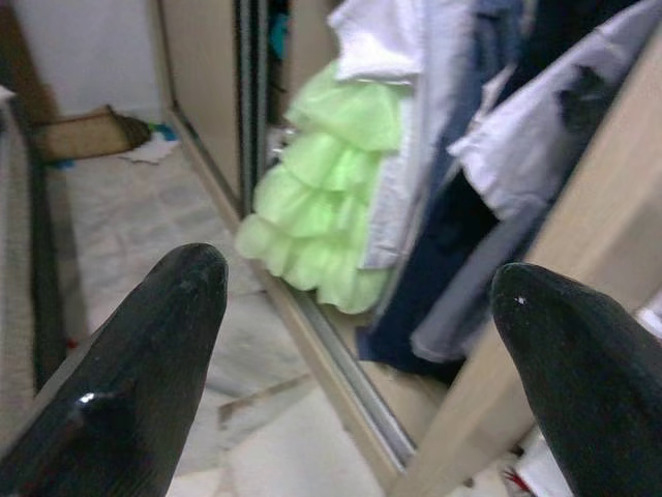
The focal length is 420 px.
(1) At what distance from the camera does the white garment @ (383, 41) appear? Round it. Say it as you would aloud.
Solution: Fifty-eight centimetres
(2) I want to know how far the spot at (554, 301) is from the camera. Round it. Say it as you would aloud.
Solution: Eight centimetres
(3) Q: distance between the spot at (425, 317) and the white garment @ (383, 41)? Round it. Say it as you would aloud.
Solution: Forty centimetres
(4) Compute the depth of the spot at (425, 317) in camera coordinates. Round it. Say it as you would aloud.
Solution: Sixty-four centimetres
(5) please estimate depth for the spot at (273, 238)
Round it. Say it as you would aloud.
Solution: Seventy-three centimetres
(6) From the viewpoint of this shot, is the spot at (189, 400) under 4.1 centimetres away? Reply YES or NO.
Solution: NO
